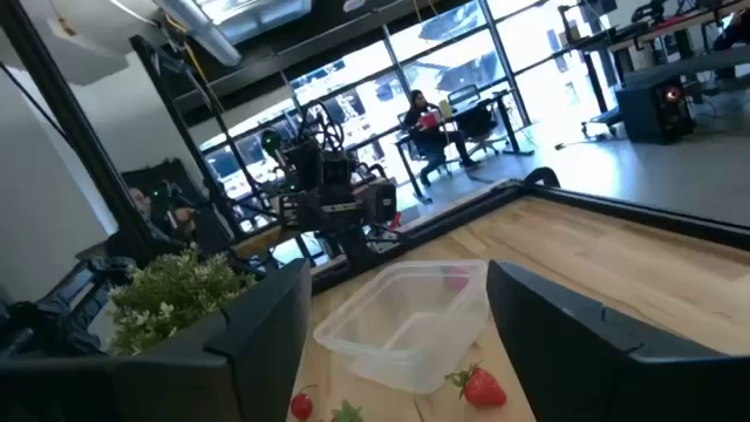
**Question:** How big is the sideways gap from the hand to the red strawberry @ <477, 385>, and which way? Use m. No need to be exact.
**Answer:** right: 0.08m

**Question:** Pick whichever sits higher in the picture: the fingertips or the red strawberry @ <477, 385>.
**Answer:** the fingertips

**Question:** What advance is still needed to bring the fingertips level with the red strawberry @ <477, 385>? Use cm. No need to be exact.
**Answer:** ~16cm

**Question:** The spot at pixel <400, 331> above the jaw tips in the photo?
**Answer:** no

